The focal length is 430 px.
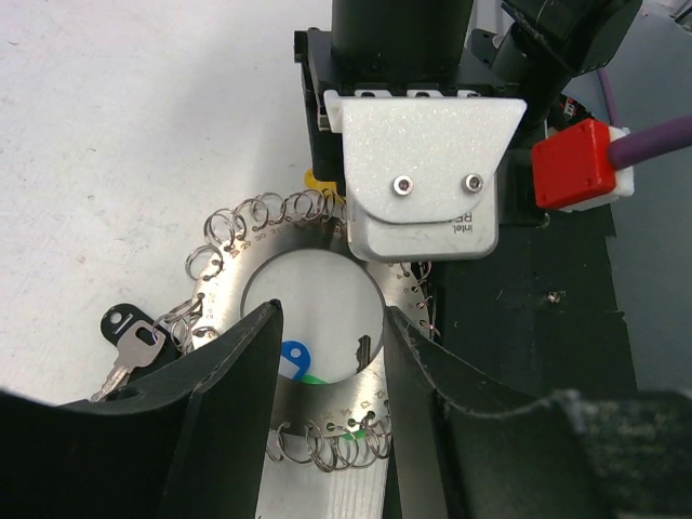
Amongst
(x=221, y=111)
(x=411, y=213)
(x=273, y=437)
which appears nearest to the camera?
(x=411, y=213)

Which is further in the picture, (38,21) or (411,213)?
(38,21)

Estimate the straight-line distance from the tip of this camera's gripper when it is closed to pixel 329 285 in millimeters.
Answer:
115

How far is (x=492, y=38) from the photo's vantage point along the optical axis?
16.26 inches

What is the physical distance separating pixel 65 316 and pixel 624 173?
0.838ft

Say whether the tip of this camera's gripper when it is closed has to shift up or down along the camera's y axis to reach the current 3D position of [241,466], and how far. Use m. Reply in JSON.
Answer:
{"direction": "down", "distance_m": 0.030}

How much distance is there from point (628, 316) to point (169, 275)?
1.015 ft

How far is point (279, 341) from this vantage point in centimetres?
14.7

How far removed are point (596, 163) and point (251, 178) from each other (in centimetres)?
22.9

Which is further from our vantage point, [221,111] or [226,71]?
[226,71]

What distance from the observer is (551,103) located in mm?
330

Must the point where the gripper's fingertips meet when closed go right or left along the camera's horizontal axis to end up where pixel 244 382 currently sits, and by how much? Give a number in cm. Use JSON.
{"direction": "left", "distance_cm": 1.8}

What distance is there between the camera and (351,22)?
15.7 cm

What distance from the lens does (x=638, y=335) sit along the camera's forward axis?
291mm

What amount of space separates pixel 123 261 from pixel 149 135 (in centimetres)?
9.8

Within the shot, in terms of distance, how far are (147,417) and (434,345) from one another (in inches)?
2.74

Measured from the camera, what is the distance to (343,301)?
10.30 inches

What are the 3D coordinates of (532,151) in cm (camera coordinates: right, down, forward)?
(5.2, -3.1, 11.7)

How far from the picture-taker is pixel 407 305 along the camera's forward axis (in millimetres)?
266

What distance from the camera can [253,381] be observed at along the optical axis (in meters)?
0.109

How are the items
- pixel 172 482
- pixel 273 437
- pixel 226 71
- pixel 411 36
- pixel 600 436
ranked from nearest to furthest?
pixel 600 436 < pixel 172 482 < pixel 411 36 < pixel 273 437 < pixel 226 71

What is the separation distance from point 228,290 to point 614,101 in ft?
1.381

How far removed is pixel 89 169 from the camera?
0.270 m

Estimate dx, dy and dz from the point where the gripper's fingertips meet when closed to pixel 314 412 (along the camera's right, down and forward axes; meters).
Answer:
(-0.011, 0.062, 0.077)

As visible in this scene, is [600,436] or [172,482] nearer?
[600,436]

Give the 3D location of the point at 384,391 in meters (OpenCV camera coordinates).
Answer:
(0.023, 0.072, 0.240)

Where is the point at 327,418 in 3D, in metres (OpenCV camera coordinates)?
(-0.009, 0.083, 0.227)
